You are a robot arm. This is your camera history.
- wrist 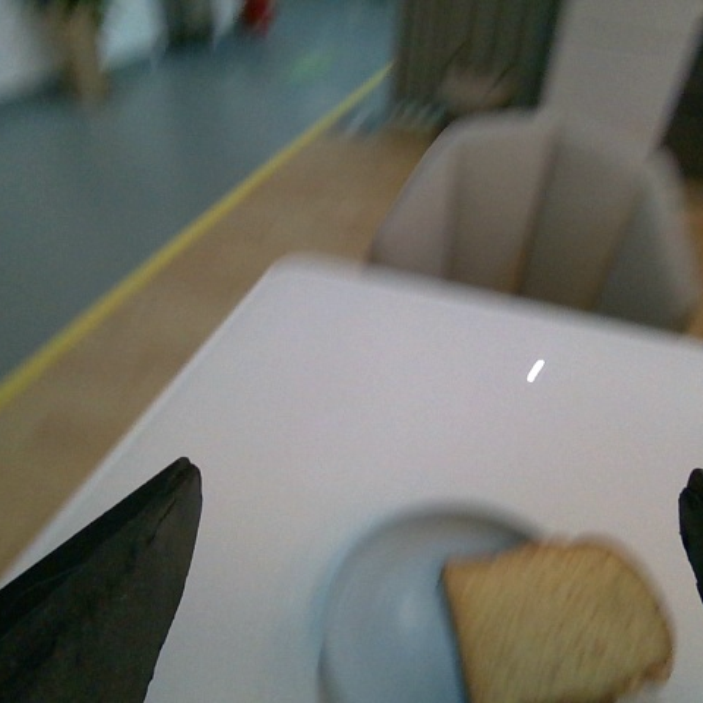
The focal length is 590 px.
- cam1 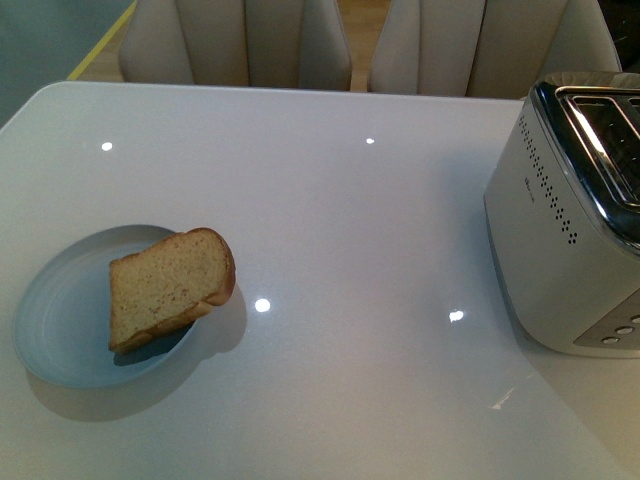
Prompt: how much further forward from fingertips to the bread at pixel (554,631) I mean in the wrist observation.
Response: 15.9 centimetres or so.

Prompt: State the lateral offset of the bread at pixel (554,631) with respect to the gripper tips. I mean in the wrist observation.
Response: Approximately 10.2 centimetres to the right.

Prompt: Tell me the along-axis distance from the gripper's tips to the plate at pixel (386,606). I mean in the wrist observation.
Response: 19.5 centimetres from the fingertips.

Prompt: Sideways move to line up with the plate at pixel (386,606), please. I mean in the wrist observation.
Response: My estimate is 0.7 centimetres to the left.

